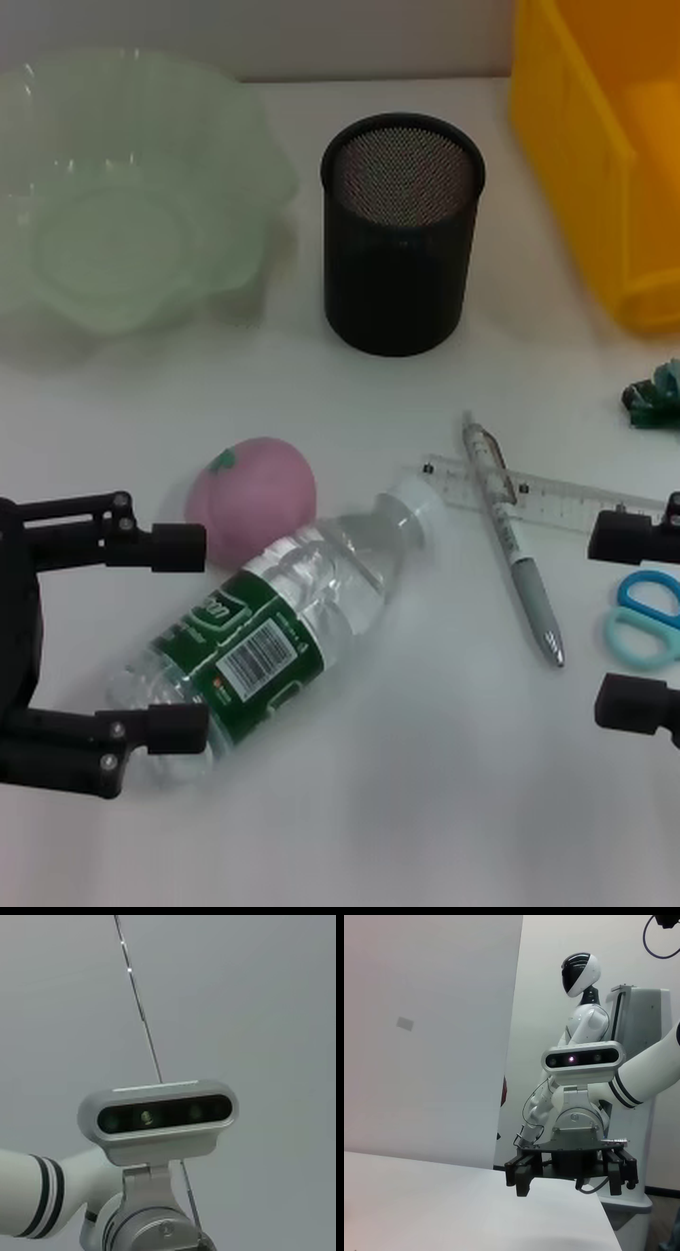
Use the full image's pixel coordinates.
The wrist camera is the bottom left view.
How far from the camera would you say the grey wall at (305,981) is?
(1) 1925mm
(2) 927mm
(2) 927mm

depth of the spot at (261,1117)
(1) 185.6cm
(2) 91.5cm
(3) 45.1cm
(2) 91.5cm

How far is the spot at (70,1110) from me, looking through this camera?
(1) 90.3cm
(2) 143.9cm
(1) 90.3cm

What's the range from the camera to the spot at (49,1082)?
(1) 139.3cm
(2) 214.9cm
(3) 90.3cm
(3) 90.3cm

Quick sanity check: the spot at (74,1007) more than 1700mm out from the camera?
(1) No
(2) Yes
(1) No

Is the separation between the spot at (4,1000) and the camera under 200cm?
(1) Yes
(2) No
(1) Yes

